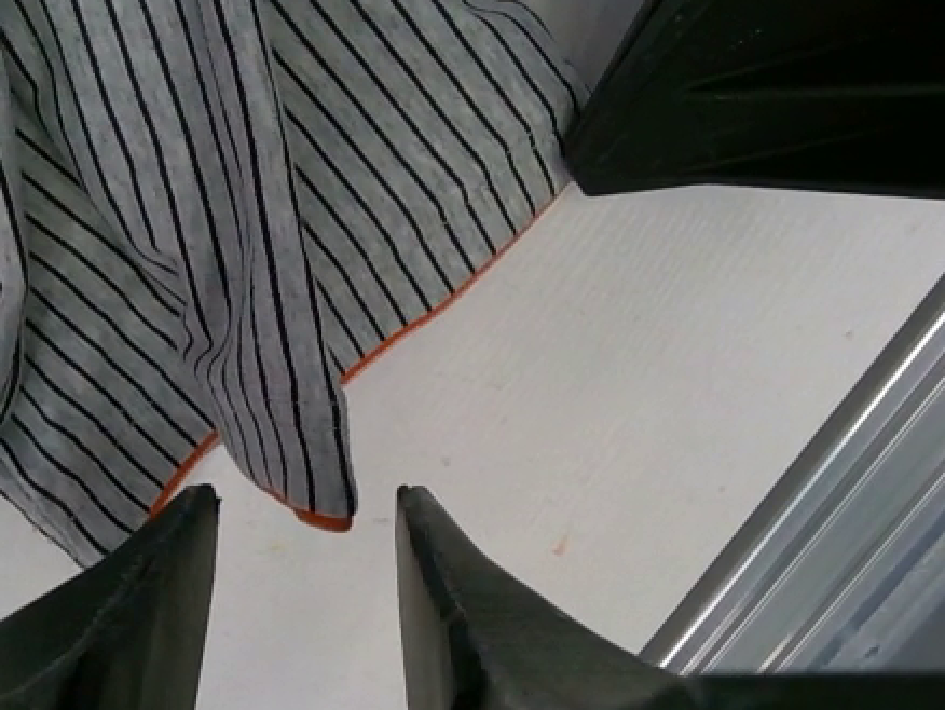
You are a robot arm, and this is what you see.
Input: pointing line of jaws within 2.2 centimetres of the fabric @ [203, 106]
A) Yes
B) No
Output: B
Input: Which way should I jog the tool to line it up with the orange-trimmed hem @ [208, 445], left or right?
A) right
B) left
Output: B
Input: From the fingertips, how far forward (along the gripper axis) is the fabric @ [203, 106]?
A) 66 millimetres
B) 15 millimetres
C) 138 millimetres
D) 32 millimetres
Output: A
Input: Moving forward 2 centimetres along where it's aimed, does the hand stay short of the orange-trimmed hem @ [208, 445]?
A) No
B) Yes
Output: B
